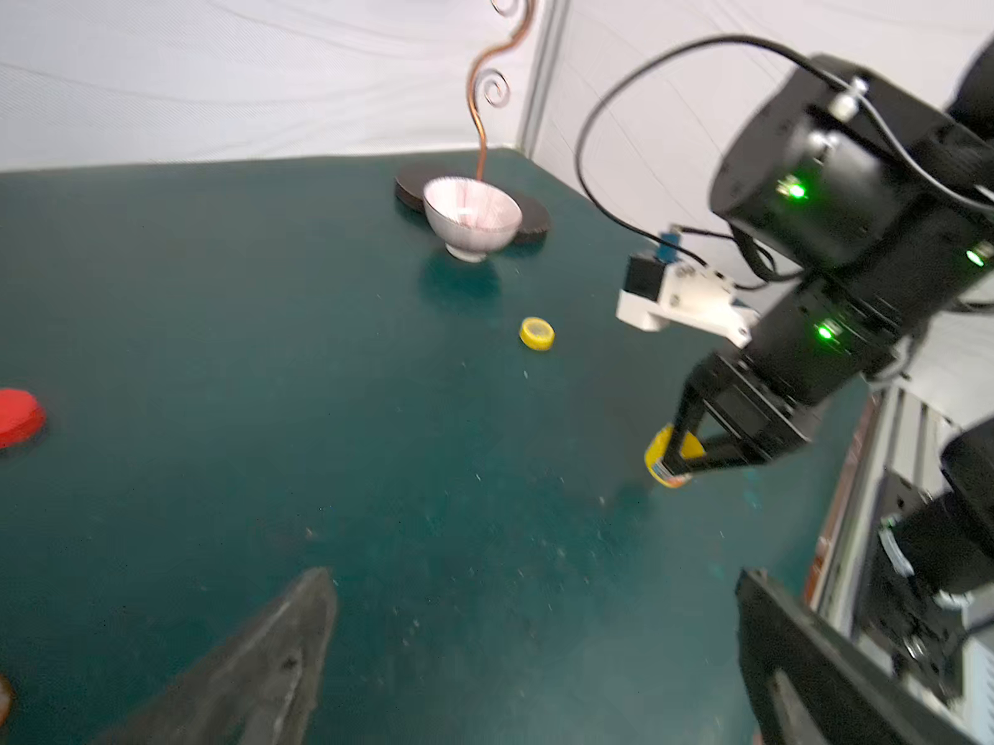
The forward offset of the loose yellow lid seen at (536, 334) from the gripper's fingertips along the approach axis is 12.7 in.
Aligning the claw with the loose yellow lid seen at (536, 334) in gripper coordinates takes 0.1 in to the left and 3.1 in down.
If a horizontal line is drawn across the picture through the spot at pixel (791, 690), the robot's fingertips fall above it.
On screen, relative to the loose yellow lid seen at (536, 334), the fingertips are lower.
